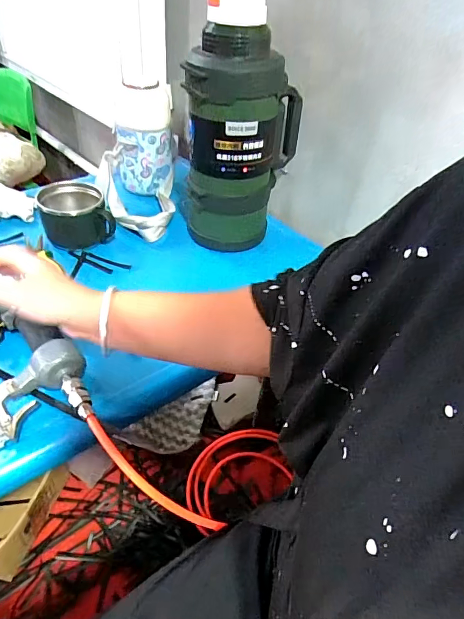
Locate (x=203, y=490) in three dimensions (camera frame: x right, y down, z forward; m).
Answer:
(-0.067, 0.420, 0.903)

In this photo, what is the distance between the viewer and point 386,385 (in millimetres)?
211

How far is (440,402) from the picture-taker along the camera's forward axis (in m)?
0.179

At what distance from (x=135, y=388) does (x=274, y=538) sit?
236 millimetres

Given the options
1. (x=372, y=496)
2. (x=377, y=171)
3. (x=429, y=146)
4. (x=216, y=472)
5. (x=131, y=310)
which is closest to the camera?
(x=372, y=496)

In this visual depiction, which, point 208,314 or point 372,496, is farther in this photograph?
point 208,314

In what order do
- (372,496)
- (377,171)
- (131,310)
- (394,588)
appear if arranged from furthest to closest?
(377,171) > (131,310) > (372,496) > (394,588)

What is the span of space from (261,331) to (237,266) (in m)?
0.359

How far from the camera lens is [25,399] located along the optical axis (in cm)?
45.4

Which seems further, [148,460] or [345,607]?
[148,460]

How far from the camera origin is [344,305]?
27.4 cm

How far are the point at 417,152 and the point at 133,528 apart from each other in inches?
34.22

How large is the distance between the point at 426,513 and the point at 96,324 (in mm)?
313

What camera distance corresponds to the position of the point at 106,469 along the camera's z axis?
0.902 metres

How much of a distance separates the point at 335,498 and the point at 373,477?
0.032 m

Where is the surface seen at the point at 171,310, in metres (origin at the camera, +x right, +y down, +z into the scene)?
(-0.059, 0.002, 0.387)

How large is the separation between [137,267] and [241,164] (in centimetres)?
24.2

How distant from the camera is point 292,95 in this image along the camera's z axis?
2.183ft

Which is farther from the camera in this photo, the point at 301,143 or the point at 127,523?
the point at 127,523

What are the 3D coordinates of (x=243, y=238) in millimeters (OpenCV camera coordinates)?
(20, -125, 717)

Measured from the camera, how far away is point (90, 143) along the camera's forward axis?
151.3cm

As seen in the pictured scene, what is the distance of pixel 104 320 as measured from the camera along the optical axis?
376 mm

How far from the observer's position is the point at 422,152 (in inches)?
23.38
